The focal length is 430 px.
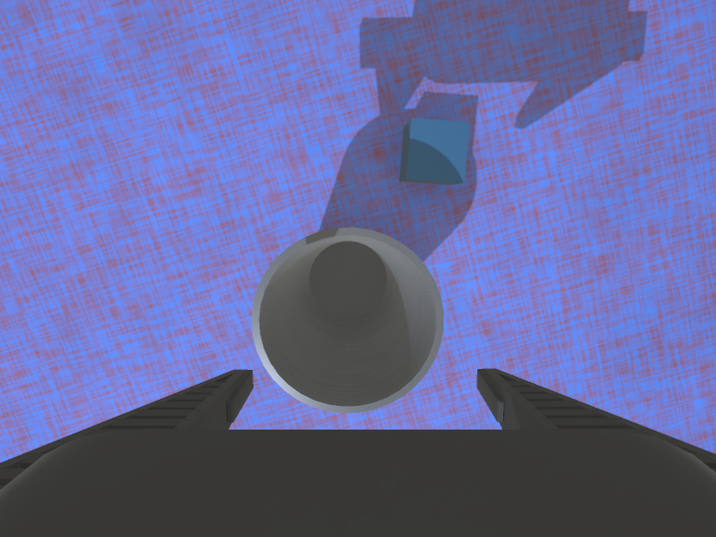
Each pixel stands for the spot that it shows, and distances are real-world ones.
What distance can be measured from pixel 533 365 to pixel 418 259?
15.7 cm

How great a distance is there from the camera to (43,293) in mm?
260

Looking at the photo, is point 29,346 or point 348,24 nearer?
point 348,24

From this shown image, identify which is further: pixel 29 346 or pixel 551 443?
pixel 29 346

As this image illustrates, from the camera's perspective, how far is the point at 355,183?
0.25m

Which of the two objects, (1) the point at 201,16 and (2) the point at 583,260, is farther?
(2) the point at 583,260

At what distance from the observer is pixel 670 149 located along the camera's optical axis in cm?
25.5

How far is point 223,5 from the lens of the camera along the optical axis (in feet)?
0.78

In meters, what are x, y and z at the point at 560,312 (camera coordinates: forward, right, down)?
(0.270, 0.128, 0.028)

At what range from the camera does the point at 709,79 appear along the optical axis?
0.25 meters

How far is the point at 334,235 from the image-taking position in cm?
16.2

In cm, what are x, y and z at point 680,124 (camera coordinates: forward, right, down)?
(25.3, 19.1, -8.5)

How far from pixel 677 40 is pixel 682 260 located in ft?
0.42

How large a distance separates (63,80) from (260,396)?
21.8 cm

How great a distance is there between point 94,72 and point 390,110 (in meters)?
0.17

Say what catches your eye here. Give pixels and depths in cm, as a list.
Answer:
- cube (435, 151): 22.2 cm
- cup (347, 320): 25.8 cm

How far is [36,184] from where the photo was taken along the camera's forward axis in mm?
250

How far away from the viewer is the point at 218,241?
25.8 centimetres
